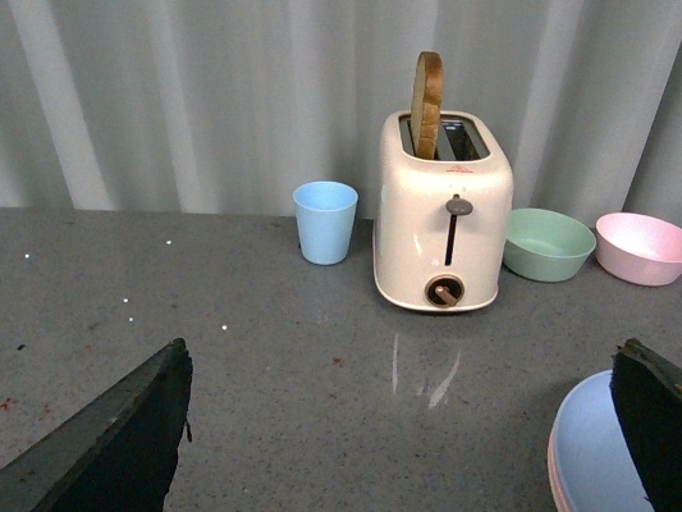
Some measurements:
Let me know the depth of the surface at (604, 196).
~705 mm
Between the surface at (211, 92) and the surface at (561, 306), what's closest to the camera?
the surface at (561, 306)
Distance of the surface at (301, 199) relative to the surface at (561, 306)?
~337 mm
